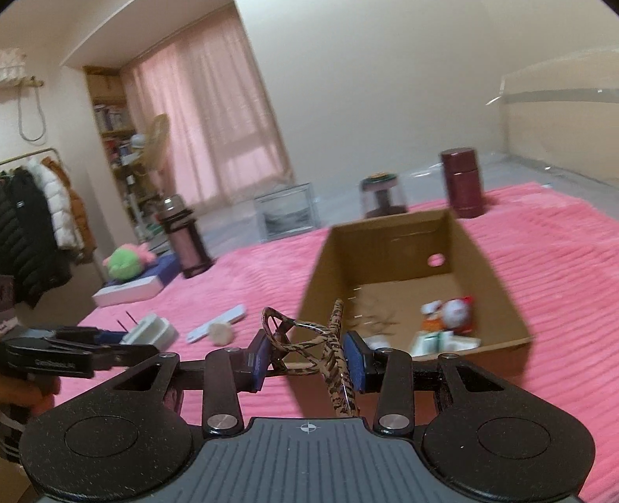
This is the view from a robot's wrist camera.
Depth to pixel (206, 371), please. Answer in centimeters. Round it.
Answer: 8 centimeters.
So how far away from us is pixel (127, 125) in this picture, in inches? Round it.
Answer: It's about 87 inches away.
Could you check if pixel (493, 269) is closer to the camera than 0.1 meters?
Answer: no
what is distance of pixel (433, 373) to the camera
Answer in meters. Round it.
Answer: About 0.08 meters.
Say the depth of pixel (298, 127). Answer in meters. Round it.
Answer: Its depth is about 1.46 meters.
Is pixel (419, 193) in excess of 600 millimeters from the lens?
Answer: yes
